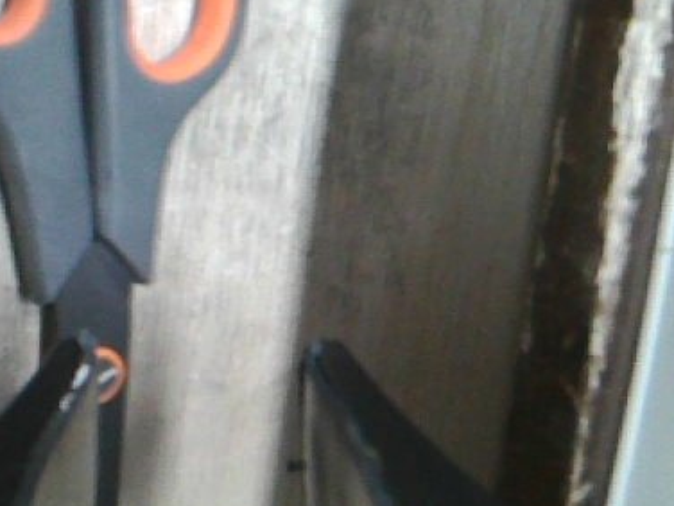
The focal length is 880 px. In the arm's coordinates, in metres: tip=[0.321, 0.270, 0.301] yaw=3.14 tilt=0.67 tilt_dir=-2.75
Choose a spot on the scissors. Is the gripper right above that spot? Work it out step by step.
Scissors: at (77, 112)
Spot straight below the gripper: (26, 302)
Gap right in the image ≈ 0.010 m
Gap up in the image ≈ 0.037 m
Image right, in the arm's axes = (cos(yaw), sin(yaw)) = (cos(3.14), sin(3.14)) = (-1.000, 0.002)
Image up, in the arm's axes = (-sin(yaw), cos(yaw)) = (-0.002, -1.000)
Move = gap right × image right + gap up × image up = 0.010 × (-1.000, 0.002) + 0.037 × (-0.002, -1.000) = (-0.010, -0.037) m
New position = tip + move = (0.321, 0.270) + (-0.010, -0.037) = (0.311, 0.233) m
Length of the move = √((-0.010)² + (-0.037)²) = 0.038 m
Lined up (within 0.02 m)? 0.038 ≥ 0.02, so no
